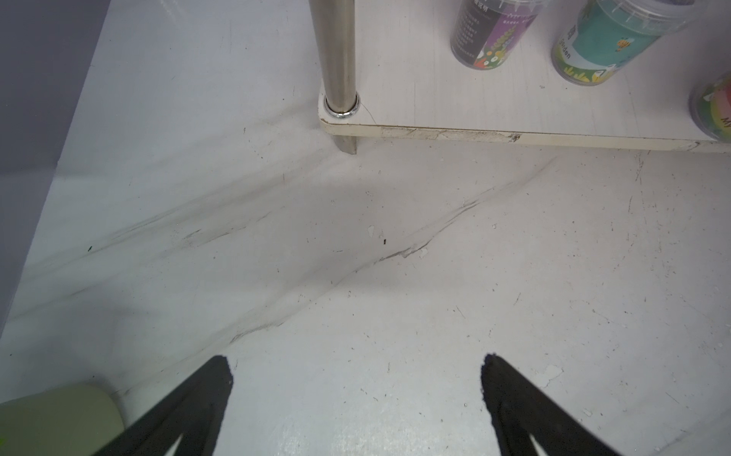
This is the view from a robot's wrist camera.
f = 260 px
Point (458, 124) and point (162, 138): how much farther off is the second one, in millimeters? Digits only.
65
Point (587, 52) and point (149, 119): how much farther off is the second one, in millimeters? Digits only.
81
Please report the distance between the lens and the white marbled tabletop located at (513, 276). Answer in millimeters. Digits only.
253
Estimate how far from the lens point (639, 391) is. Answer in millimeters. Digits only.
231
